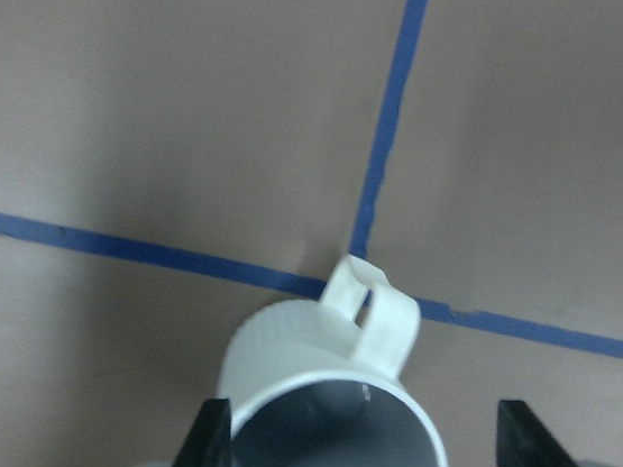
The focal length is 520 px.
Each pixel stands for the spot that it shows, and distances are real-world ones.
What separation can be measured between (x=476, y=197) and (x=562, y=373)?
0.112 metres

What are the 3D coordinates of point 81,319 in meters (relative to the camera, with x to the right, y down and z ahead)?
(-0.109, 0.041, 0.249)

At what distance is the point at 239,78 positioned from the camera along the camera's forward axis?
24.0 centimetres

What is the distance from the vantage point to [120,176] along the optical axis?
9.48 inches

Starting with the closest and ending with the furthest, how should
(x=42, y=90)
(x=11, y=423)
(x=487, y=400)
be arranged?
(x=42, y=90)
(x=11, y=423)
(x=487, y=400)

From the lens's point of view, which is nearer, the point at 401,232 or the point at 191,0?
the point at 191,0

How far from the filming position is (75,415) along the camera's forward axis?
25.5 cm

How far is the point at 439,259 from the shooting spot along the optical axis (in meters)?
0.266

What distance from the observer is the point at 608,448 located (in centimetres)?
29.5

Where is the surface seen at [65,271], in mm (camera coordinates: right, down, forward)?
(-114, 18, 244)

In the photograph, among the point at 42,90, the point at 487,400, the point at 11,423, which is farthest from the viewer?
the point at 487,400

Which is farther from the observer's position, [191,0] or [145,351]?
[145,351]

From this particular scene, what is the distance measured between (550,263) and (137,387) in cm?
22.1

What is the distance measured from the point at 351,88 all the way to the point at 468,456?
0.207m

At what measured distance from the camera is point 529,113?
10.20 inches

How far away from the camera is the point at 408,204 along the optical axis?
0.259m

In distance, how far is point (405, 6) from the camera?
0.800ft

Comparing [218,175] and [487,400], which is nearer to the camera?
[218,175]

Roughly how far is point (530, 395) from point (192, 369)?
7.16 inches

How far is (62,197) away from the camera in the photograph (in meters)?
0.239

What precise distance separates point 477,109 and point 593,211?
8.4 centimetres

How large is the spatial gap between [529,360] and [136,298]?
20.7 centimetres

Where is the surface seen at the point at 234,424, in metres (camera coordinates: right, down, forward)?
(-0.024, 0.060, 0.163)
